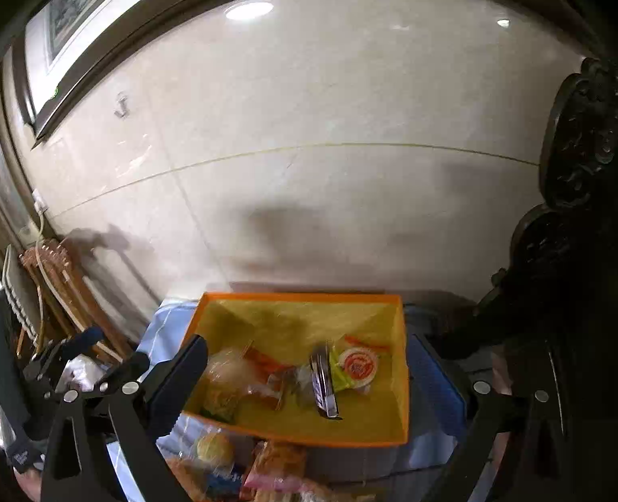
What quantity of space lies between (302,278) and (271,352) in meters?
0.148

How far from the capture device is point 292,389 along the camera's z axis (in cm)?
36.7

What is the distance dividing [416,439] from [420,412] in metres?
0.047

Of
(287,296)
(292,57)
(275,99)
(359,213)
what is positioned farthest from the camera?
(287,296)

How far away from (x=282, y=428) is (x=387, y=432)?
16.7 cm

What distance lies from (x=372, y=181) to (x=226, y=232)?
0.788 feet

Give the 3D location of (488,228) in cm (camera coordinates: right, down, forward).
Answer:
(25.9, -3.6, 29.0)

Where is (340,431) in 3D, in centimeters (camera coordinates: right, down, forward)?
(4.9, 27.5, 30.4)

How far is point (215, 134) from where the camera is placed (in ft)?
0.904

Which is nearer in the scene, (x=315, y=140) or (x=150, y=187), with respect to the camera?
(x=315, y=140)

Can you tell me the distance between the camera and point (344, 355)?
1.282 ft

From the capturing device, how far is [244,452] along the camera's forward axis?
28.6 cm

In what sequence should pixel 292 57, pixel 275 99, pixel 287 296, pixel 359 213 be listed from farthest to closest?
1. pixel 287 296
2. pixel 359 213
3. pixel 275 99
4. pixel 292 57

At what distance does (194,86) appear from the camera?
23.2cm

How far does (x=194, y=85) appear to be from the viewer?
0.756ft

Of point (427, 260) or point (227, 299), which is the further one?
point (227, 299)

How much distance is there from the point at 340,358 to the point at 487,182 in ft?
1.160

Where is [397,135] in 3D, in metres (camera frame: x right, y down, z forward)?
(0.099, -0.130, 0.244)

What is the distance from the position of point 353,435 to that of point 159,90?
0.566 m

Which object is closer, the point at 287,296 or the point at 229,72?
the point at 229,72

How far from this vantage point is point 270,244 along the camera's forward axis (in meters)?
0.390

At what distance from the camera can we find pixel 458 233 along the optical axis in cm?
30.8

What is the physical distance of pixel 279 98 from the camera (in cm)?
23.8
